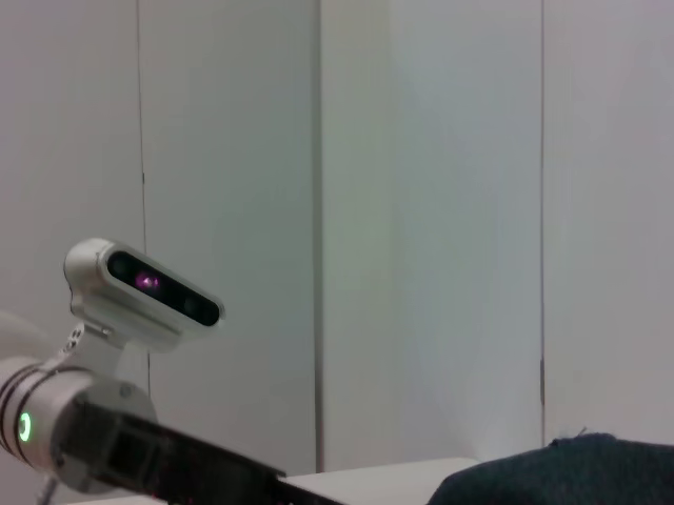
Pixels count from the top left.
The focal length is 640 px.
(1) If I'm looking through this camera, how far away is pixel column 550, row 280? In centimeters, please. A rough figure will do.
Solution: roughly 62 cm
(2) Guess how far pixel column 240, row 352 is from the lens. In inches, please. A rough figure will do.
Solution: roughly 55 in
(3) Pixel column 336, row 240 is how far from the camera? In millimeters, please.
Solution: roughly 1300 mm
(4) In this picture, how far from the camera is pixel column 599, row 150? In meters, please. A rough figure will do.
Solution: roughly 0.55 m
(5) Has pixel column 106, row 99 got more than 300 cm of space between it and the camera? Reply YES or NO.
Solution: NO
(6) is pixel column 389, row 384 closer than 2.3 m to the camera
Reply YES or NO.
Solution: YES
